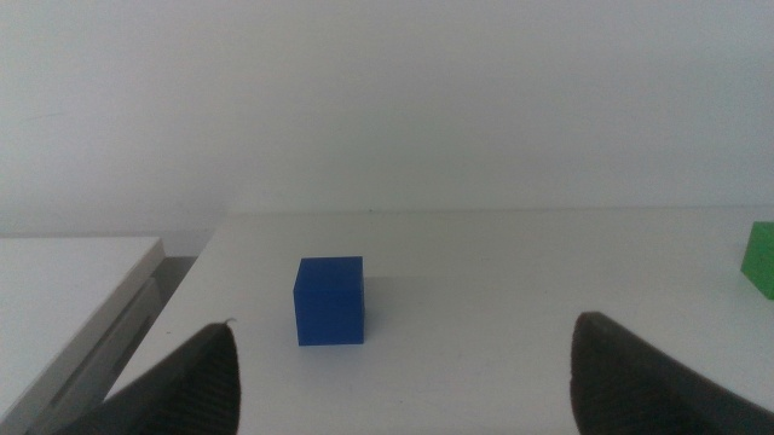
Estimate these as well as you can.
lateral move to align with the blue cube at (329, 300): Left: 5 centimetres.
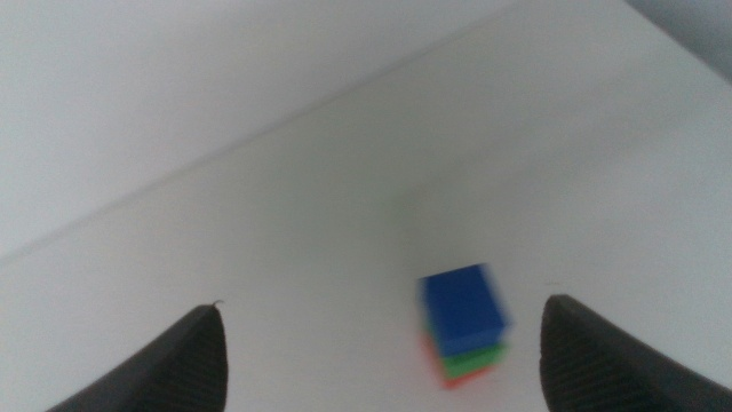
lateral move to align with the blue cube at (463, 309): Right: 7 centimetres.
